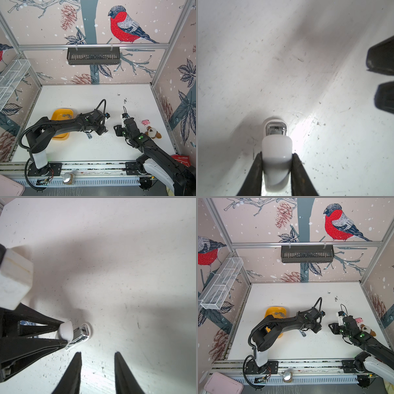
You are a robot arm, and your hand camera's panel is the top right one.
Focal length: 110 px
Operator: Pick the nearer of point (313, 68) and point (209, 136).
Robot: point (209, 136)
Operator: When you look at this photo, can you tell me which of the two, the white stapler seen at (276, 147) or point (306, 12), is positioned farther away from the camera that took it?
Robot: point (306, 12)
Operator: Measure the straight-line distance from point (299, 50) to the white stapler seen at (276, 147). Answer in cm.
Robot: 11.4
Operator: What margin of depth does point (393, 150) have over point (299, 50) in cm?
Robot: 5.2
Operator: Say how far point (209, 113) is from point (306, 12). Answer in cm.
Robot: 17.0
Operator: Is point (209, 113) nearer to the camera than point (387, 179), or the other way round?
Robot: point (209, 113)
Operator: From point (393, 150), how far is point (387, 179) in cm?
Robot: 4.0
